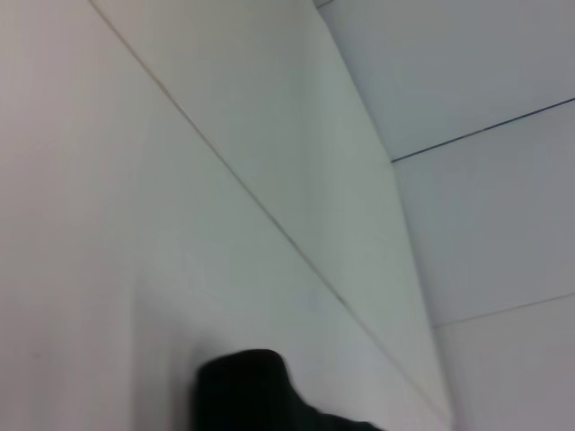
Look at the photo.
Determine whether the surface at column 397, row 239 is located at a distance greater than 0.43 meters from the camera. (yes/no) Yes
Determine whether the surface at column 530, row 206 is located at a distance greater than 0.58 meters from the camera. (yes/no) Yes
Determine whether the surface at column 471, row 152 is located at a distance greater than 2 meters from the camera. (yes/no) No
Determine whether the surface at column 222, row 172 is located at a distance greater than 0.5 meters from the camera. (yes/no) No
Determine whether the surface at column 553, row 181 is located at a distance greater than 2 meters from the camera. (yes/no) No
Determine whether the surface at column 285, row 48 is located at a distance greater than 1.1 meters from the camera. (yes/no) No
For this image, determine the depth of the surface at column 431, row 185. About 1.029 meters
